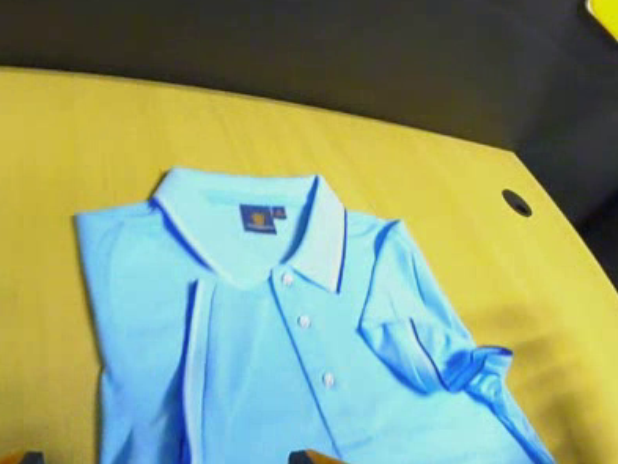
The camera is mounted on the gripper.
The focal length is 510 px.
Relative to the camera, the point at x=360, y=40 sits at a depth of 45.4 cm.
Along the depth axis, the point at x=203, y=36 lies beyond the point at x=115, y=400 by 16.4 cm.
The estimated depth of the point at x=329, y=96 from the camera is 53.3 cm.
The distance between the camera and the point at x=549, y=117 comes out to 69.2 cm.
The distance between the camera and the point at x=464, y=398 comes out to 35.8 cm.
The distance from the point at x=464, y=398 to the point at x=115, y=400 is 25.9 cm.
